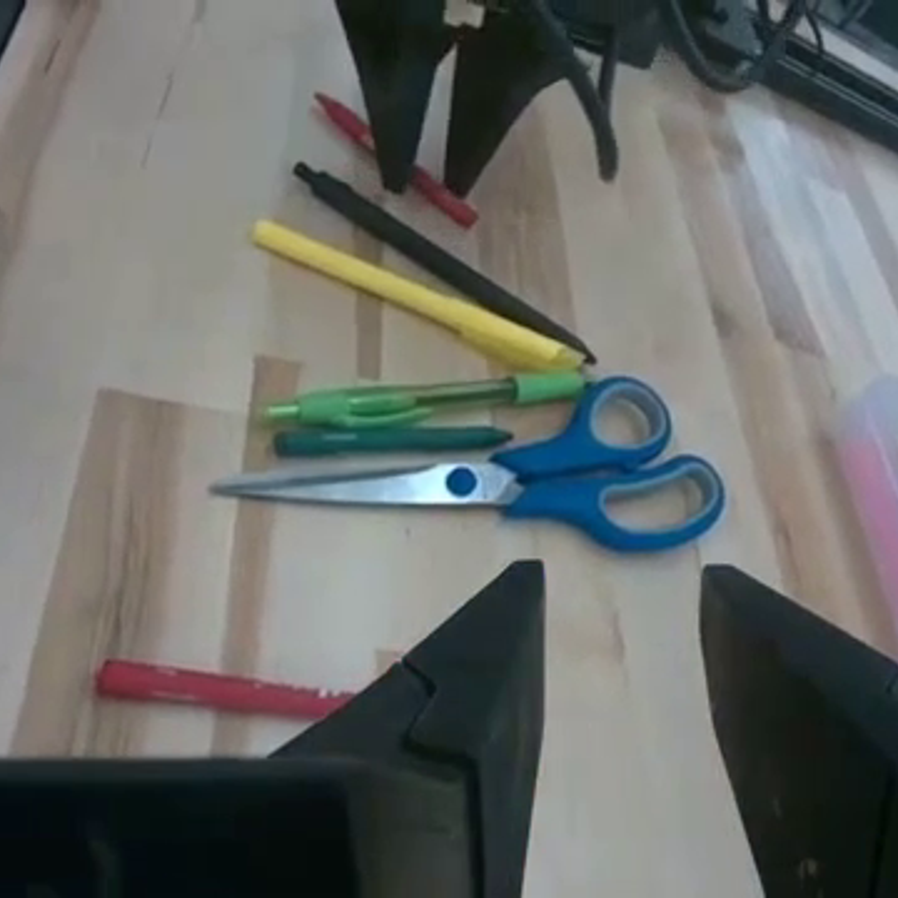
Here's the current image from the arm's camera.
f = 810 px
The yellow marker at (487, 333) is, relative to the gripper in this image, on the left.
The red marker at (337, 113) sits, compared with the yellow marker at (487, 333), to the left in the photo.
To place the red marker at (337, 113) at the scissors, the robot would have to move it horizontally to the right in the image.
